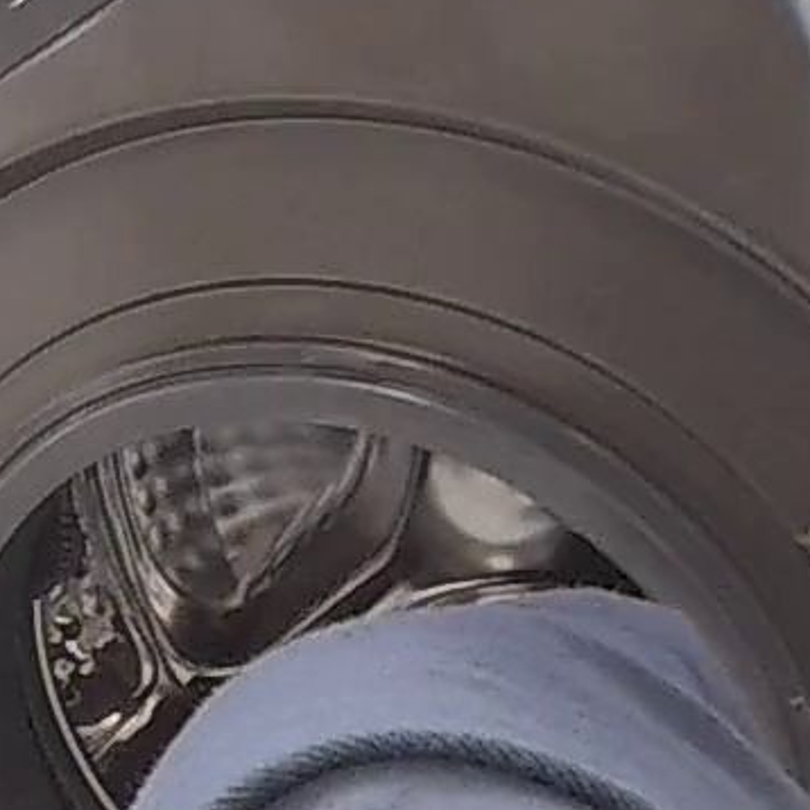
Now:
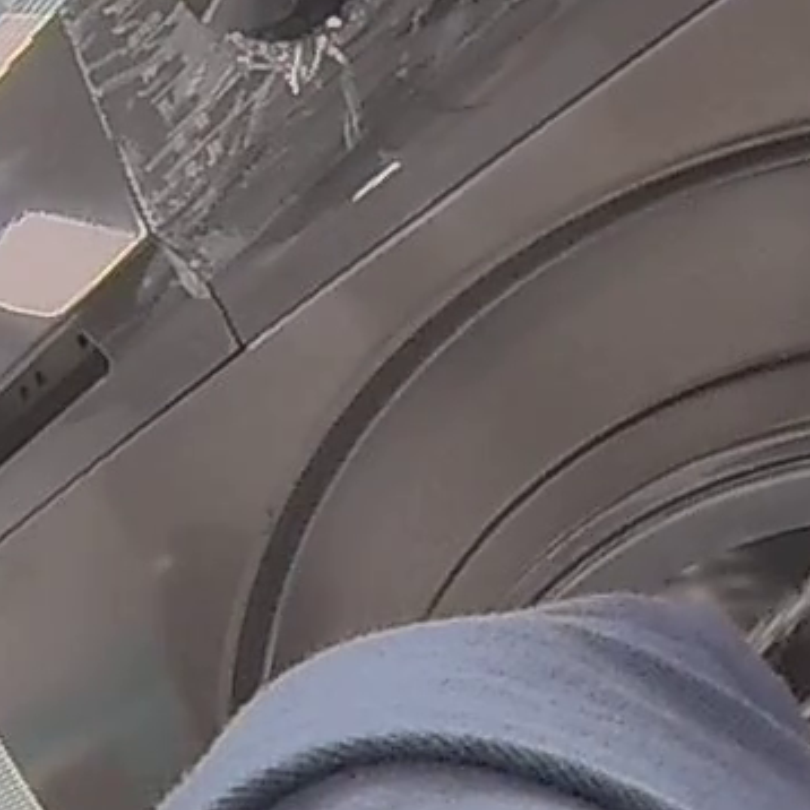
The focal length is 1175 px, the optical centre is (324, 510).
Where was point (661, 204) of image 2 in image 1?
[73, 164]
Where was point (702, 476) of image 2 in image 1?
[102, 388]
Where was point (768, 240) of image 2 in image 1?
[155, 199]
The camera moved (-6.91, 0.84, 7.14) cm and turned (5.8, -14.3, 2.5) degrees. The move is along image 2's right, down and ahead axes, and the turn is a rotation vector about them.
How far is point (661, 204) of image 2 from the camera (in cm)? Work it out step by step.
In image 1: (73, 164)
Lens distortion: too large to triangulate
Depth by eye ≈ 26.0 cm
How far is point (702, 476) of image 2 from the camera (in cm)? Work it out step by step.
In image 1: (102, 388)
Lens distortion: too large to triangulate
Depth by eye ≈ 28.0 cm
